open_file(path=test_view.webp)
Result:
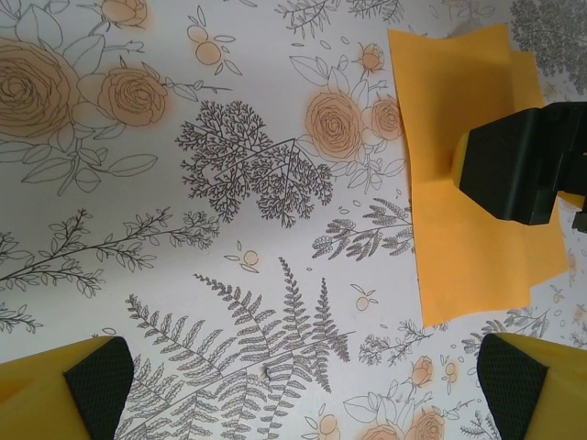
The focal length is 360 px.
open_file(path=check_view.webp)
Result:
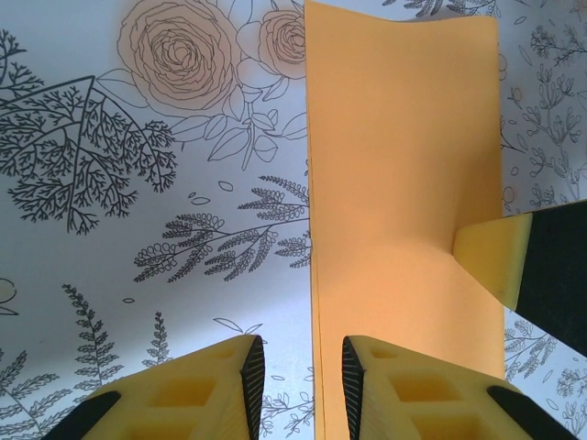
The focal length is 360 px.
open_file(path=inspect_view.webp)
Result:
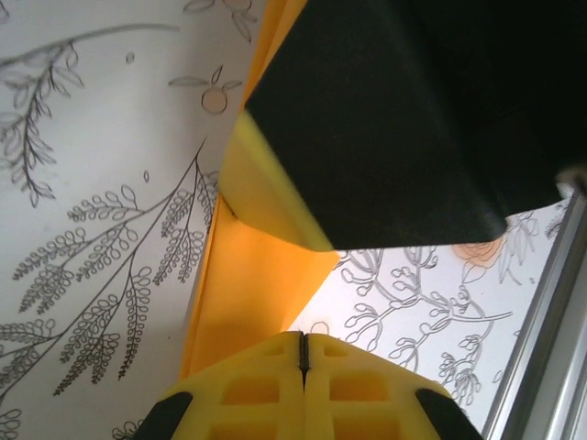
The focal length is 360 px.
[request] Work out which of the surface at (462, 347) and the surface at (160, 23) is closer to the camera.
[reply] surface at (160, 23)
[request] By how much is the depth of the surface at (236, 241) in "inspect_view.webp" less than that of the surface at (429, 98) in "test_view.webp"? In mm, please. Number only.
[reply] 137
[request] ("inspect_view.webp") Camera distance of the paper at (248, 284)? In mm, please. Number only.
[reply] 108
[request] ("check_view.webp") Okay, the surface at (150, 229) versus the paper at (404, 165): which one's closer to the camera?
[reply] surface at (150, 229)
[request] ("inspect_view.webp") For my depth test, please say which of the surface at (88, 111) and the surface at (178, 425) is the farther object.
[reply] surface at (88, 111)
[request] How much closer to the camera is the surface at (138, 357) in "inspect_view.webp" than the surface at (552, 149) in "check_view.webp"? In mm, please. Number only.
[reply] 112
